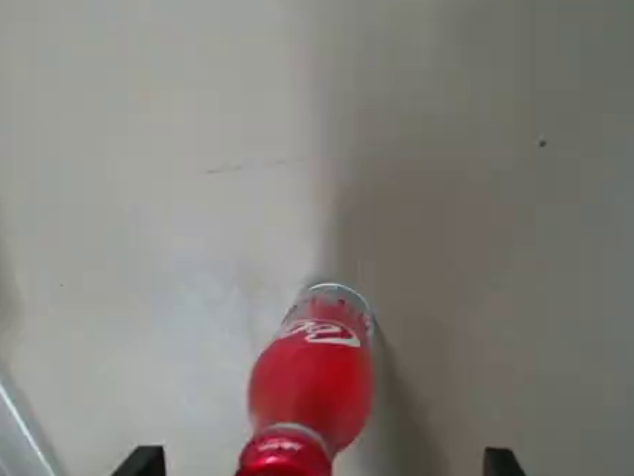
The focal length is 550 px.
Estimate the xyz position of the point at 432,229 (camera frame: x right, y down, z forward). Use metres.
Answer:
(0.068, -0.005, 0.319)

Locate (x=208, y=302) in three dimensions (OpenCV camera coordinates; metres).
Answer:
(-0.066, 0.040, 0.340)

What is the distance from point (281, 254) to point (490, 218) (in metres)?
0.125

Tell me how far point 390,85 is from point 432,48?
3.0 cm

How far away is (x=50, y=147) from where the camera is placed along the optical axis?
0.340m

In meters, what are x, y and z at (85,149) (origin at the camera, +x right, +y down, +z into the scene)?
(-0.136, -0.052, 0.338)

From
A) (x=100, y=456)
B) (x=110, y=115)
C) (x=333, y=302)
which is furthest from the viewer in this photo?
(x=100, y=456)

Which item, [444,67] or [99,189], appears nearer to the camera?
[444,67]

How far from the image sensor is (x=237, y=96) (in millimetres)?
324

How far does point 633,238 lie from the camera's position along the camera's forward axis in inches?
12.06

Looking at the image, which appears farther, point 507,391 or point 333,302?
point 507,391

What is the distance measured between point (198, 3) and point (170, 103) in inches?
2.26

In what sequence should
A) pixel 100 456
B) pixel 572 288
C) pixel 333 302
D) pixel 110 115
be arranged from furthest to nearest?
1. pixel 100 456
2. pixel 110 115
3. pixel 572 288
4. pixel 333 302

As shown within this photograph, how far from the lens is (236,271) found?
336 mm

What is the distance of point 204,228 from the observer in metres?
0.335

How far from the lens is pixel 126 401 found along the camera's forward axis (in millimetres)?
354

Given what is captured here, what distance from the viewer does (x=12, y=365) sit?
36.0 centimetres

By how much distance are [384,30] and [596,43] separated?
117mm

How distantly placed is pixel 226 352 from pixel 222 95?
0.505 ft

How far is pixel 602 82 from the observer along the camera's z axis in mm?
300

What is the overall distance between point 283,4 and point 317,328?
0.188m

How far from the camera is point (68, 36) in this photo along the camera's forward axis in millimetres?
332
